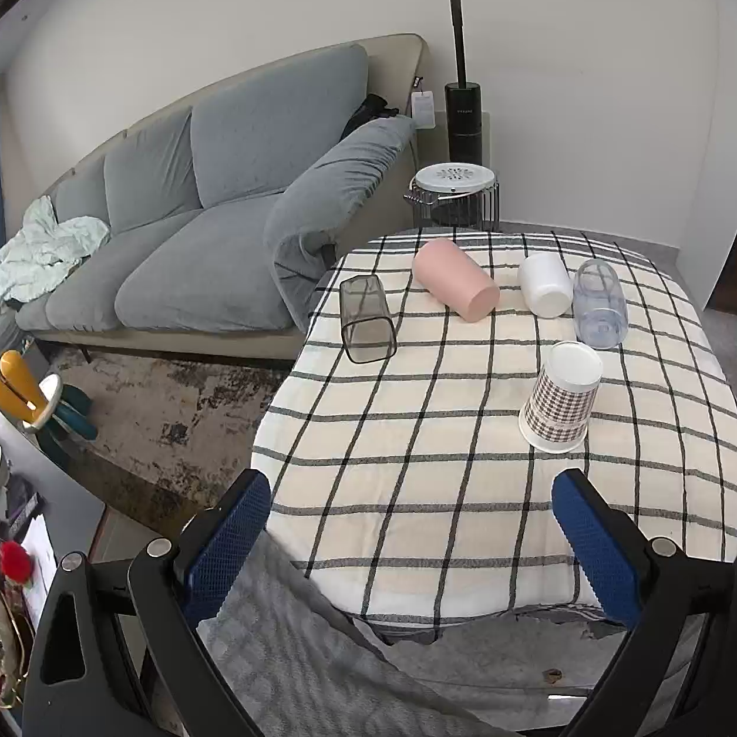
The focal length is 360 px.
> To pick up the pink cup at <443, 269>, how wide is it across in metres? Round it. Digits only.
0.07
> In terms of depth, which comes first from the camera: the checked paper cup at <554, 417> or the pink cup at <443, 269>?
checked paper cup
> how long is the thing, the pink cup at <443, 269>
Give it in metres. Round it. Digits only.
0.12
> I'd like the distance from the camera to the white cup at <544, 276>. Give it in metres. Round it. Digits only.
0.42
